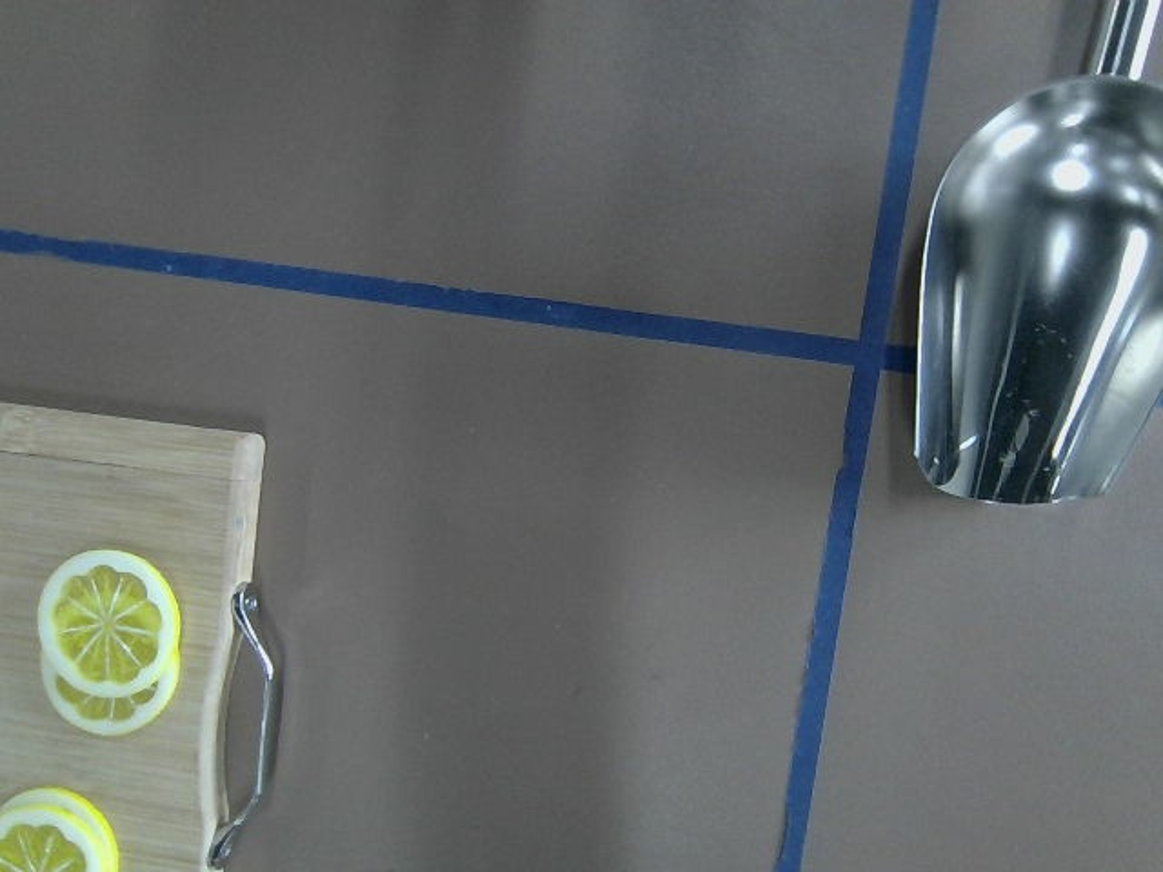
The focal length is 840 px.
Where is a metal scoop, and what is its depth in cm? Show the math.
Position in the image: (1038, 309)
Endpoints: (1038, 89), (1038, 502)
Apparent size = 502 - 89 = 413 px
True size ≈ 14.1 cm
Distance = focal length × true size / apparent size = 840 × 14.1 / 413 = 28.7 cm
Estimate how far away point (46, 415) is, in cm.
34.2
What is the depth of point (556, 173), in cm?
33.3
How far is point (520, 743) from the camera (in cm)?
34.2
